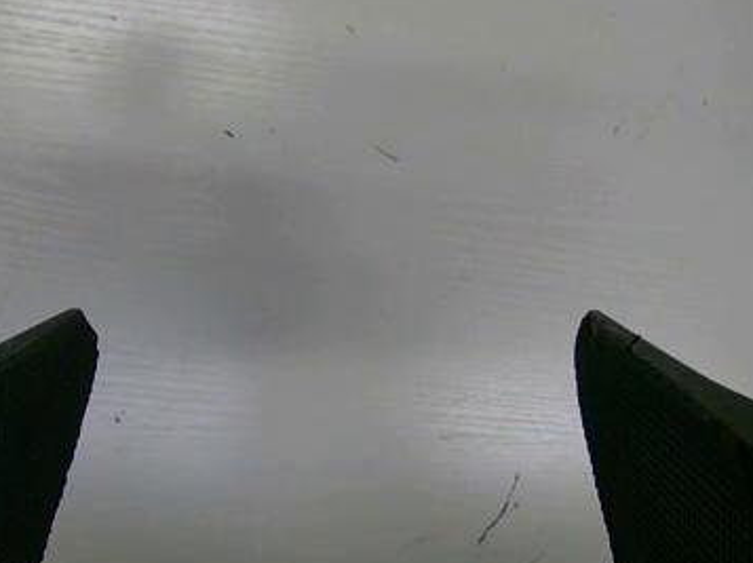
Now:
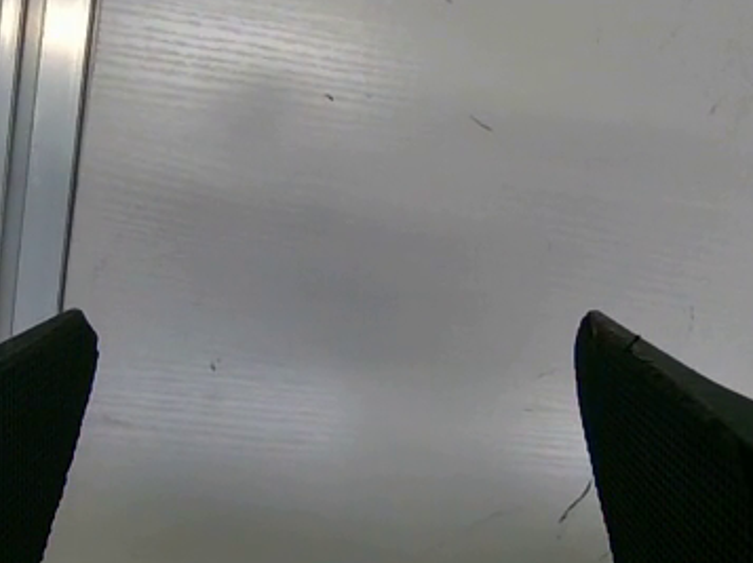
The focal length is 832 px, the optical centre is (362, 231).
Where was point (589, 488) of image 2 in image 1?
[506, 507]
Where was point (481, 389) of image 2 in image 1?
[397, 420]
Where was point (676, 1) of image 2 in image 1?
[577, 24]
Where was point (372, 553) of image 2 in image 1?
out of view
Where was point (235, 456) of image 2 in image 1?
[145, 508]
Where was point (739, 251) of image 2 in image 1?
[643, 269]
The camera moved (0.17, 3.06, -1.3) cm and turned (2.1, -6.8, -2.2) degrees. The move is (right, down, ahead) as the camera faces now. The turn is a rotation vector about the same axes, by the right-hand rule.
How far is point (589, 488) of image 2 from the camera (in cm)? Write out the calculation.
Match in image 1: (506, 507)
Lens distortion: small
Without the rotation = (506, 507) rotated by (-2.1, 6.8, 2.2) degrees = (601, 557)
Parallax in y = 557 - 488 = 69 px
Pixels from centre = 557 - 231 = 326 px
Depth = (focal length * move down - pixels from centre * move ahead) / parallax = (832 * 3.06 - 326 * (-1.3)) / 69 = (2545.92 - (-423.8)) / 69 = 2969.72 / 69 = 43.0 cm
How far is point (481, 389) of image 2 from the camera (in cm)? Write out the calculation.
Match in image 1: (397, 420)
Lens distortion: small
Without the rotation = (397, 420) rotated by (-2.1, 6.8, 2.2) degrees = (490, 458)
Parallax in y = 458 - 389 = 69 px
Pixels from centre = 458 - 231 = 227 px
Depth = (focal length * move down - pixels from centre * move ahead) / parallax = (832 * 3.06 - 227 * (-1.3)) / 69 = (2545.92 - (-295.1)) / 69 = 2841.02 / 69 = 41.2 cm
